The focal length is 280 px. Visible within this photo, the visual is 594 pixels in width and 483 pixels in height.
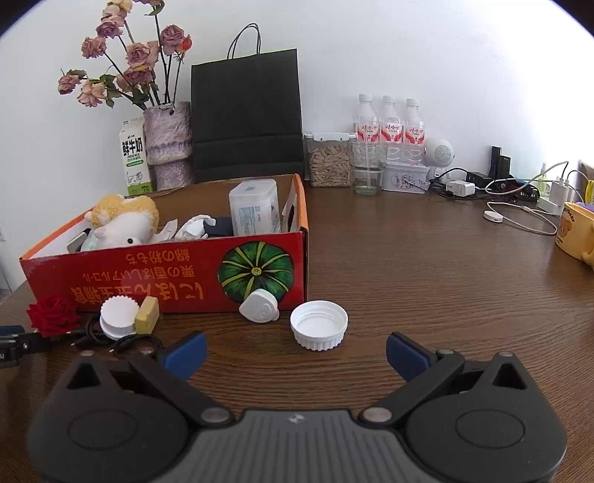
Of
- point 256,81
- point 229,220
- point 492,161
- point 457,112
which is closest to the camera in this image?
point 229,220

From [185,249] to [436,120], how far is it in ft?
2.330

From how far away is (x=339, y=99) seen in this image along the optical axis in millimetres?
588

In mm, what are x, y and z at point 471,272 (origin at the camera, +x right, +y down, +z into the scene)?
(195, 4, 266)

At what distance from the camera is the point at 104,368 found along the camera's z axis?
65 millimetres

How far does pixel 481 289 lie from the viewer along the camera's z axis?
23.6cm

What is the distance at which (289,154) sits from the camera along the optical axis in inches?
22.08

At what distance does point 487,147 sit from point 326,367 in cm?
79.9

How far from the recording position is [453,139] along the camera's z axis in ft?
1.995

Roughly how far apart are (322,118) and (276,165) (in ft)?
0.615

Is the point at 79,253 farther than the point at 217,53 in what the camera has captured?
No

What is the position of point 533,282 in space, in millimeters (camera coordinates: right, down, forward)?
(278, 17, 236)

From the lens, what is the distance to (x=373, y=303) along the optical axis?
232 millimetres

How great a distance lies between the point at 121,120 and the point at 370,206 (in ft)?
2.446

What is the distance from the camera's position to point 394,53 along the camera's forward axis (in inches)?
20.12

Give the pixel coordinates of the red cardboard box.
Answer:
(167, 277)

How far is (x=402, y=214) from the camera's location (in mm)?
430
